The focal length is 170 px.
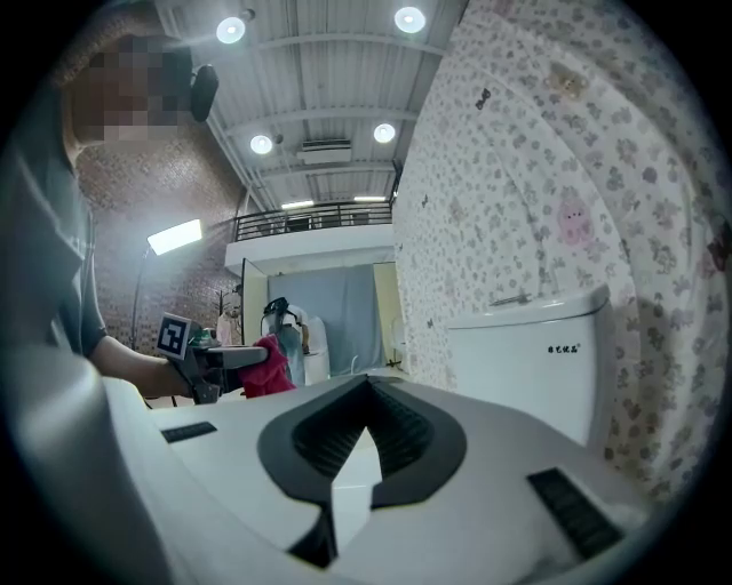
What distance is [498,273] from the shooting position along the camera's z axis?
18.50 inches

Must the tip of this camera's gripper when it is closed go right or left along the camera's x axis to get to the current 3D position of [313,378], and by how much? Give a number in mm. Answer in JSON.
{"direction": "left", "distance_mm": 609}

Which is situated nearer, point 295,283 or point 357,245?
point 295,283

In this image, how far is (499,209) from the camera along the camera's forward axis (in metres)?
0.42

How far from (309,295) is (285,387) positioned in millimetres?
2612

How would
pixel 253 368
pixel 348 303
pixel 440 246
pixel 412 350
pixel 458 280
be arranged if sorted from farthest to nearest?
pixel 348 303 > pixel 412 350 > pixel 440 246 > pixel 458 280 > pixel 253 368

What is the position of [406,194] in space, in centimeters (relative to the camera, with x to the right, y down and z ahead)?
(28.4, -69.0, 113.1)

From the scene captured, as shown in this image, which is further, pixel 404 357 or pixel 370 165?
pixel 370 165

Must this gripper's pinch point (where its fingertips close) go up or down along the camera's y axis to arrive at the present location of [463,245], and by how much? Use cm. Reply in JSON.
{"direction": "up", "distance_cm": 23.6}

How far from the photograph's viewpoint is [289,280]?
9.325ft

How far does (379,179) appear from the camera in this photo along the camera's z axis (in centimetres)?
484.4

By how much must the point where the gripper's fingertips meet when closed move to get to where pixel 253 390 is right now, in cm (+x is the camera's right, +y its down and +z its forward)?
(-19.8, 12.7, 14.7)

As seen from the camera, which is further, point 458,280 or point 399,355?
point 399,355

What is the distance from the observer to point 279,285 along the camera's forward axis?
9.231 feet

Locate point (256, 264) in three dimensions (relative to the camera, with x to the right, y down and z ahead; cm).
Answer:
(-248.5, -59.5, 349.7)

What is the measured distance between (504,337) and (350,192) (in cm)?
596.7

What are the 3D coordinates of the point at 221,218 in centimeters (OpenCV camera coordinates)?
(-348.9, -173.0, 324.2)

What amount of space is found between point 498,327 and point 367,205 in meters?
4.47

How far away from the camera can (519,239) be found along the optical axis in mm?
372

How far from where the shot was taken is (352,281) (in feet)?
9.36

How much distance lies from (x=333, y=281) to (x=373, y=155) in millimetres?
4038

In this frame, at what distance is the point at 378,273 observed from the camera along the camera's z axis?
286.5 centimetres

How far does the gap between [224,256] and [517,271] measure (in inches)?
192.34

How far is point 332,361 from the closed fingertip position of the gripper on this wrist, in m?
2.64

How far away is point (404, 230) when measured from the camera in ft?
4.24

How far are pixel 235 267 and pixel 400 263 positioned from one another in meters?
3.99

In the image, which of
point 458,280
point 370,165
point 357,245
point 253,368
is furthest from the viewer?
point 370,165
